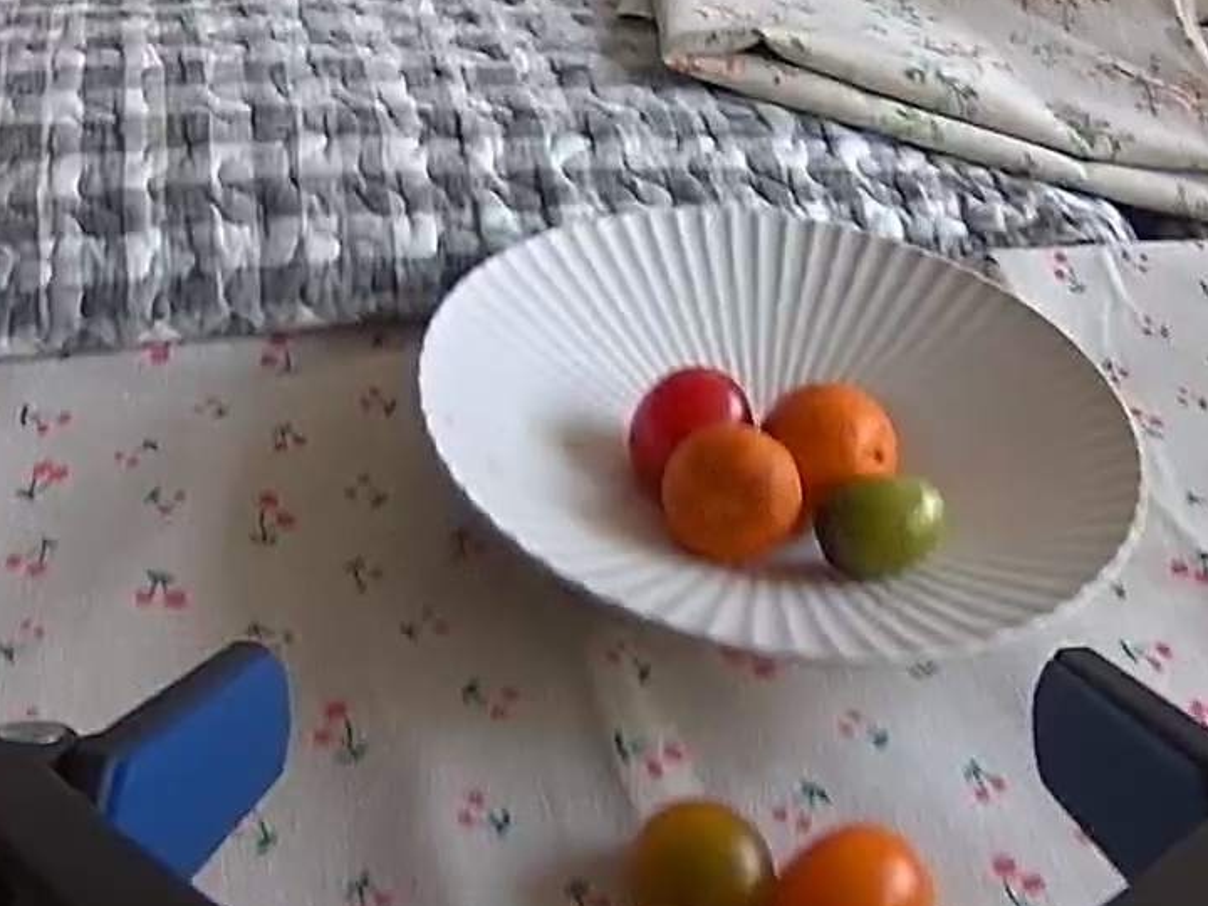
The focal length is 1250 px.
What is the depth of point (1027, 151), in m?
0.527
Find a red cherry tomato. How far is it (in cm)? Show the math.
Pixel: (692, 400)
Opposite edges: (631, 462), (730, 379)
Size in the image = √((730 - 631)² + (462 - 379)²) = 129 px
Physical size ≈ 3.7 cm
Distance from the camera = focal length × physical size / size in the image = 1250 × 3.7 / 129 = 35.9 cm
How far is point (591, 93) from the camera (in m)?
0.496
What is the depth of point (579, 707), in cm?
30.1
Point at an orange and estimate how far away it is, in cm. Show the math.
Pixel: (728, 492)
Opposite edges: (661, 493), (801, 493)
Size in the image = 801 - 661 = 140 px
Physical size ≈ 3.7 cm
Distance from the camera = focal length × physical size / size in the image = 1250 × 3.7 / 140 = 33.0 cm
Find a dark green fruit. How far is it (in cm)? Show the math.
Pixel: (888, 522)
Opposite edges: (817, 536), (944, 515)
Size in the image = √((944 - 817)² + (536 - 515)²) = 129 px
Physical size ≈ 3.5 cm
Distance from the camera = focal length × physical size / size in the image = 1250 × 3.5 / 129 = 33.9 cm
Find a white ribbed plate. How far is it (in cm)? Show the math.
Pixel: (542, 354)
Opposite edges: (430, 327), (1129, 541)
Size in the image = √((1129 - 430)² + (541 - 327)²) = 731 px
Physical size ≈ 21.0 cm
Distance from the camera = focal length × physical size / size in the image = 1250 × 21.0 / 731 = 35.9 cm
